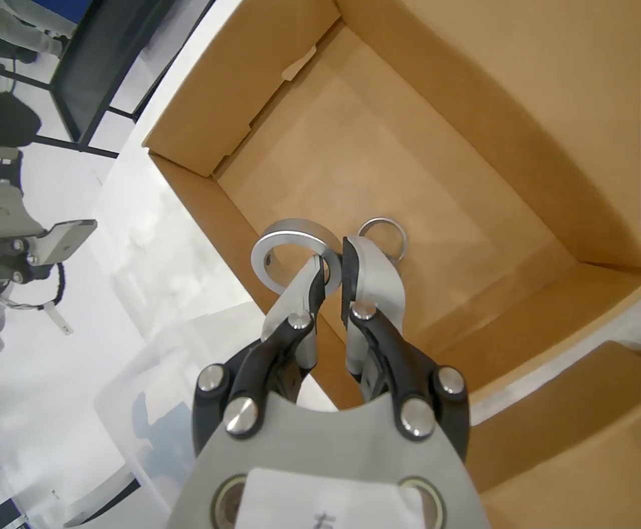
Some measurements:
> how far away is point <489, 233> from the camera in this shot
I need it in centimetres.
19.6 centimetres.
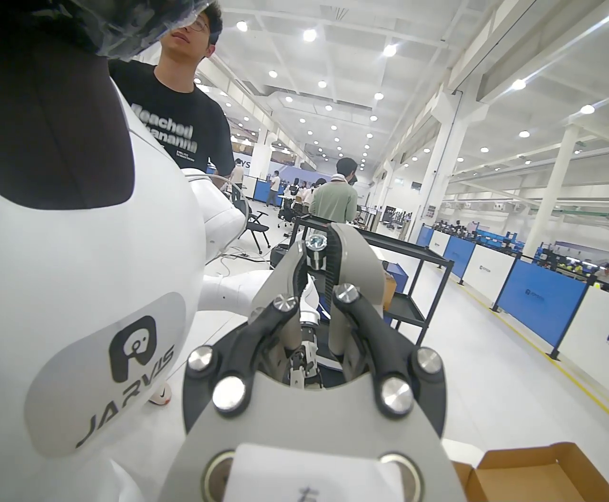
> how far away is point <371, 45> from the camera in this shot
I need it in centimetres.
362.7 centimetres.
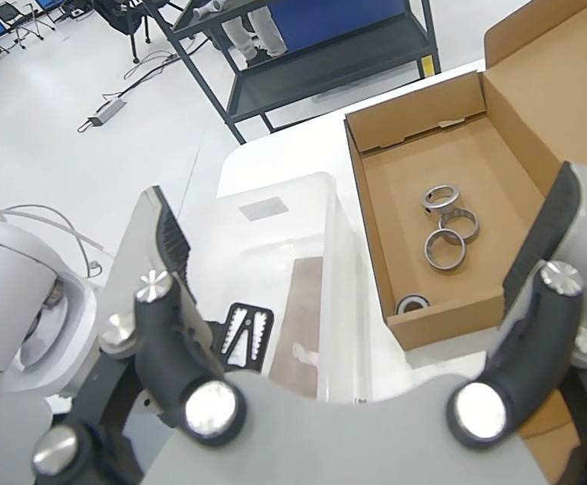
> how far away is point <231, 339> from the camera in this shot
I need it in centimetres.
47.5 centimetres.
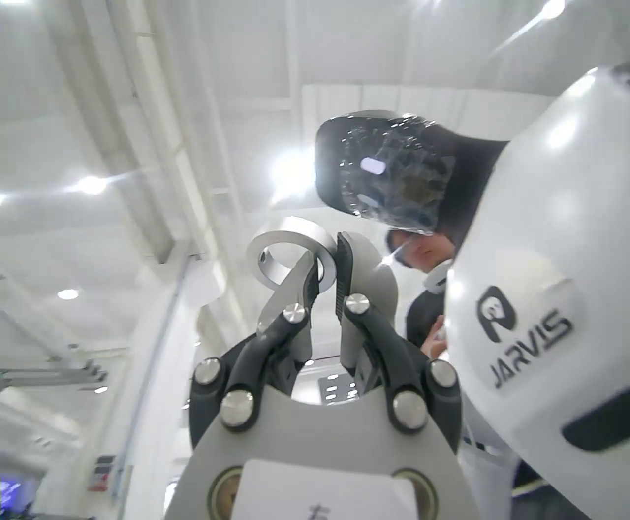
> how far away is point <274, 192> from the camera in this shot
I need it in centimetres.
482.1 centimetres.
